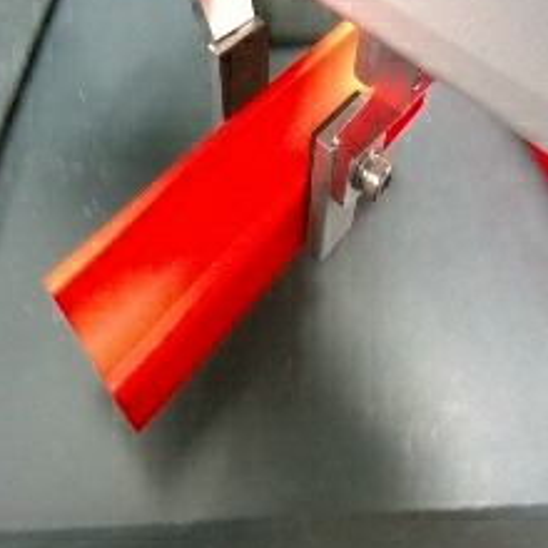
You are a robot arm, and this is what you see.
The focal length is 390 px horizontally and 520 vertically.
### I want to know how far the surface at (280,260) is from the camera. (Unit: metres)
Approximately 0.145m.

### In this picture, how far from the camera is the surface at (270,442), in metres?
I'd say 0.140m.

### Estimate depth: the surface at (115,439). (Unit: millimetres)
I'd estimate 139mm.

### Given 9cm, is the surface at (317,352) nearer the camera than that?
no

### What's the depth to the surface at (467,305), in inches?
It's roughly 6.5in from the lens.

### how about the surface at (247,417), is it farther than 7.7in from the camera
no

